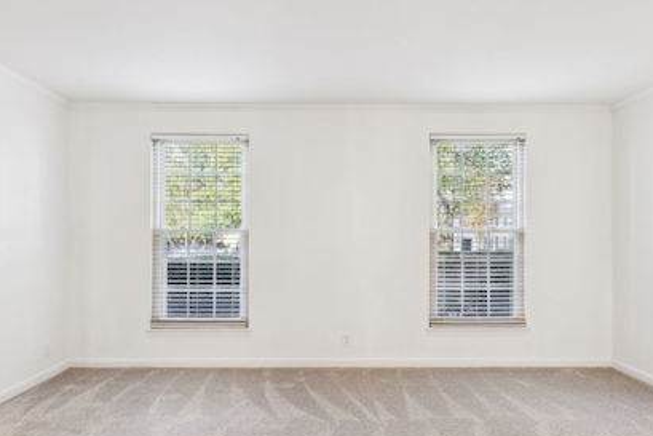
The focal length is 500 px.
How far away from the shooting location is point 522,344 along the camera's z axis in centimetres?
495

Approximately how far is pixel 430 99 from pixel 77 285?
3928mm

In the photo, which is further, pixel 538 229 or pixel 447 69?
pixel 538 229

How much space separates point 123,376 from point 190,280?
1081 millimetres

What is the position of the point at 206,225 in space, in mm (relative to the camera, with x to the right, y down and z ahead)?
(-1214, 87, 5054)

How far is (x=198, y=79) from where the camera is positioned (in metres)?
4.18

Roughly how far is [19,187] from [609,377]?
552cm

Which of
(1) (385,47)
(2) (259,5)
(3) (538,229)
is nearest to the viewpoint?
(2) (259,5)

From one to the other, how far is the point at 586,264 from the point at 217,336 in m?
3.78

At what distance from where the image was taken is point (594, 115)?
5.01 m

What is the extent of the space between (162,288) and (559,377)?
3950 mm

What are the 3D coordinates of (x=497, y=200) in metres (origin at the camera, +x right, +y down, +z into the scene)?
(1.76, -0.17, 5.09)

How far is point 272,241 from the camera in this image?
4976 mm

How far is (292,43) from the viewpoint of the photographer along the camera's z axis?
340cm

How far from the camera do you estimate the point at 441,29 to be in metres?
3.15

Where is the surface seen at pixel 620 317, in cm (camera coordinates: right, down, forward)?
(289, 98, 483)

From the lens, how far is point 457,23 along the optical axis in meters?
3.06

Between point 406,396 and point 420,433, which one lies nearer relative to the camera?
point 420,433

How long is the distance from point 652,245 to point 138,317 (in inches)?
192

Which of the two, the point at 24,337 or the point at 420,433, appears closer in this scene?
the point at 420,433

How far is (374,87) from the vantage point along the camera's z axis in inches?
173

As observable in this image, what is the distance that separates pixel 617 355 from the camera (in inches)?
191

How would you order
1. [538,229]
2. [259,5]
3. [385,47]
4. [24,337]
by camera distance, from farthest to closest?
[538,229] > [24,337] > [385,47] > [259,5]
